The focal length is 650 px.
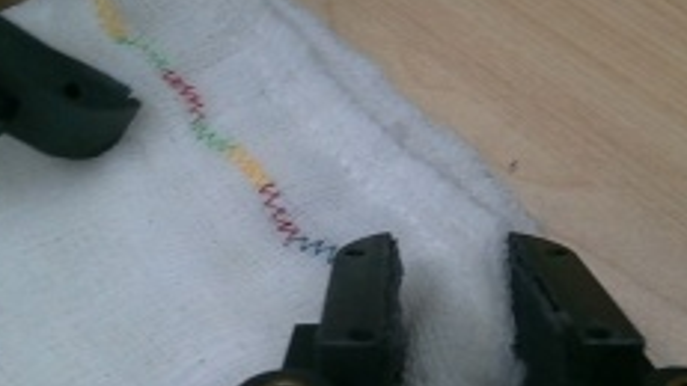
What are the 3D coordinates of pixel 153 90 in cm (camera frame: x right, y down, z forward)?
(-3.5, -1.9, 12.7)

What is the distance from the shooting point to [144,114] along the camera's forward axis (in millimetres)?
124

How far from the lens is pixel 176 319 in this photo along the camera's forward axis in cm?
9.5

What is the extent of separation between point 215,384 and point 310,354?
2.1cm

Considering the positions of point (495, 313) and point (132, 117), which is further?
point (132, 117)

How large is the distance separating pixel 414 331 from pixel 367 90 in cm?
5.7

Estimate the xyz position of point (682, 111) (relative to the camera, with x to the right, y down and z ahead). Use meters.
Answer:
(0.069, -0.017, 0.128)

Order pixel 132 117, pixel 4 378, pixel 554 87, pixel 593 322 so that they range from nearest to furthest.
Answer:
pixel 593 322 < pixel 4 378 < pixel 132 117 < pixel 554 87

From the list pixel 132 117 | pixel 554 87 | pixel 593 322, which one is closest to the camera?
pixel 593 322

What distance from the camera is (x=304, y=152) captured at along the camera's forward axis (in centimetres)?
11.1

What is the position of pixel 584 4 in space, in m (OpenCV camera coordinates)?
(0.056, -0.043, 0.148)

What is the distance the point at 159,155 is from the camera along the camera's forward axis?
117mm

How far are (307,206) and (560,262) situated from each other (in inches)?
1.57

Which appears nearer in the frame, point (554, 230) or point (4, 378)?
point (4, 378)

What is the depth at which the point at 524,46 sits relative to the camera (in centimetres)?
14.4

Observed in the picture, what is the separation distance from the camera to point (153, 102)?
12.5 cm

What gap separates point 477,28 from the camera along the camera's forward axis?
149mm

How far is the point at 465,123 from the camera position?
0.444 ft

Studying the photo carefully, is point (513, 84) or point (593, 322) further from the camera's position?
point (513, 84)

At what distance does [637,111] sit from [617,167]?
0.049 feet

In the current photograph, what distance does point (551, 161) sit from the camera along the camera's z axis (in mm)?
127

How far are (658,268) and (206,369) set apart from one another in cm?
7.9
